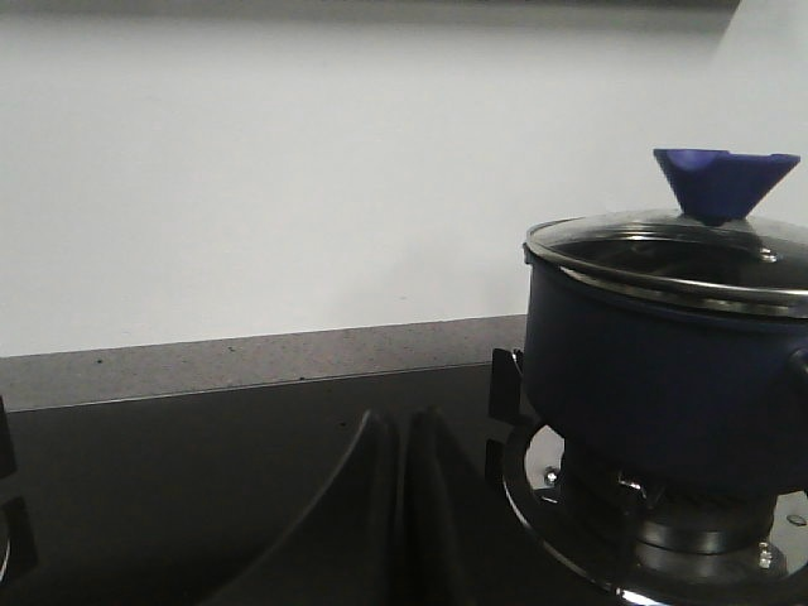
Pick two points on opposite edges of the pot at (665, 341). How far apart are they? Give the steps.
True size: about 14.7 cm
Edges: (665, 150), (665, 481)
Size in the image = 481 - 150 = 331 px
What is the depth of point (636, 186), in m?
0.588
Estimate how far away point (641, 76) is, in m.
0.555
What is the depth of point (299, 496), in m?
0.355
